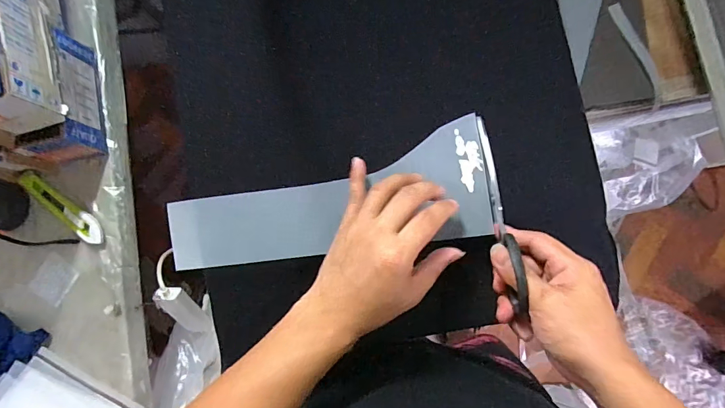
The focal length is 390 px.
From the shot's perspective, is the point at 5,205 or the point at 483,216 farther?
the point at 5,205

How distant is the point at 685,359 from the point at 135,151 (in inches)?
60.70

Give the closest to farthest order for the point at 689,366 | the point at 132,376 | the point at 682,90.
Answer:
the point at 682,90
the point at 132,376
the point at 689,366

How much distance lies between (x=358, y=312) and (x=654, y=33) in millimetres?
487

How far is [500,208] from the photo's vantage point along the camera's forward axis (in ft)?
1.158

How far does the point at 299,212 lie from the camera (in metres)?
0.436

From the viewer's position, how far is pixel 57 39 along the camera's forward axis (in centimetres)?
49.6

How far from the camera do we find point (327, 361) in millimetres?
303

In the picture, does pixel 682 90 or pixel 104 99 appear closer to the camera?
pixel 682 90

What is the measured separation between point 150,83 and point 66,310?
362 mm

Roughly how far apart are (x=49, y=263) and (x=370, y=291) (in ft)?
1.677

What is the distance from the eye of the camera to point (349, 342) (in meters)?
0.309

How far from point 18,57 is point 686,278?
1.628m

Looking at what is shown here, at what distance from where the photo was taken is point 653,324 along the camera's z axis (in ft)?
3.846

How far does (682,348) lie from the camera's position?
1.178 metres

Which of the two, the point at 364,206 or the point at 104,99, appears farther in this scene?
the point at 104,99

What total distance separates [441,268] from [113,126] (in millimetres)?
527

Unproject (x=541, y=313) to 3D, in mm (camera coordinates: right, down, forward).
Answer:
(133, 82, 292)

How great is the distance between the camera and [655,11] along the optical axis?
0.478 m

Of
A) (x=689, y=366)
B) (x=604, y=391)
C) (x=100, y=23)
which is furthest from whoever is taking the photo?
(x=689, y=366)

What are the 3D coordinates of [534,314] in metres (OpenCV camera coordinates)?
(0.131, 0.084, 0.299)

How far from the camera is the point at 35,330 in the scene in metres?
0.553

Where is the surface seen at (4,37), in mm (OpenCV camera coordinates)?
(-385, -178, 421)
